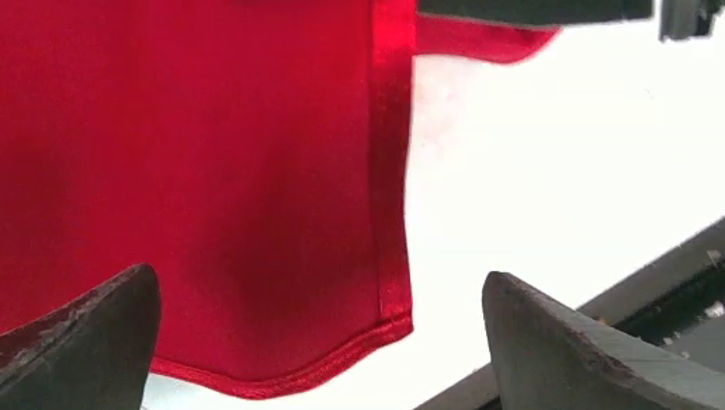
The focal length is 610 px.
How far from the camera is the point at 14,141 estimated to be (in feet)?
0.615

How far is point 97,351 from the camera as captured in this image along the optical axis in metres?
0.108

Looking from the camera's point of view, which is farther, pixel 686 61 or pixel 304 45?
pixel 686 61

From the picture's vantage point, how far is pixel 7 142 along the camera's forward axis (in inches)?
7.39

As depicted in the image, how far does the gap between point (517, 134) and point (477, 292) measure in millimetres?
61

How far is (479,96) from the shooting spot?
22.8 cm

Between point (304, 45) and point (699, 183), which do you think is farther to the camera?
point (699, 183)

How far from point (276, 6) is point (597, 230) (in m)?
0.158

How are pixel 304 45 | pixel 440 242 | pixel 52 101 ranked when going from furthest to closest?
pixel 440 242, pixel 52 101, pixel 304 45

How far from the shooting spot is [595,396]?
0.301ft

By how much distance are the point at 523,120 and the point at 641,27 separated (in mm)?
60

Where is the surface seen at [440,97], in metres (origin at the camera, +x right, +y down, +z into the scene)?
(0.028, -0.040, 0.226)

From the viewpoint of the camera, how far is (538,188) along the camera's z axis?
0.232m

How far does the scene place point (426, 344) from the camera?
0.225 meters

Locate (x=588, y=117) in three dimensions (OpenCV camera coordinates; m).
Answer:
(0.085, -0.033, 0.236)

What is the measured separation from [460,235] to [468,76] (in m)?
0.059

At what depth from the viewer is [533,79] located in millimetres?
232

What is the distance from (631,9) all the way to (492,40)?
4.17 inches

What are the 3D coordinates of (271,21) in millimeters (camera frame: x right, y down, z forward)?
(-21, -42, 139)

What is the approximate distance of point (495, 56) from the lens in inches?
8.86

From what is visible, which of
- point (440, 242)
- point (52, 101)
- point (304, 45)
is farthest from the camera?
point (440, 242)

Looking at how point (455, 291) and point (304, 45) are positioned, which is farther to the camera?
point (455, 291)
